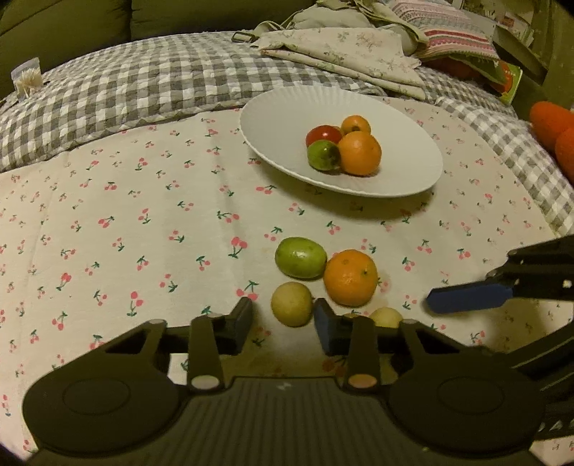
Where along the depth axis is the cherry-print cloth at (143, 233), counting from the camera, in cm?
~19.7 centimeters
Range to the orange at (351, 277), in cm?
~16.0 centimeters
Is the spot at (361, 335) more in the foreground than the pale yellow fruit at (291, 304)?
Yes
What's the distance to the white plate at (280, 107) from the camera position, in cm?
~28.4 centimeters
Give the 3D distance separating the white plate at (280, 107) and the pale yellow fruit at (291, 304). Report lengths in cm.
~23.3 centimeters
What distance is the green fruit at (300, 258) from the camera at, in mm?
~174 millimeters
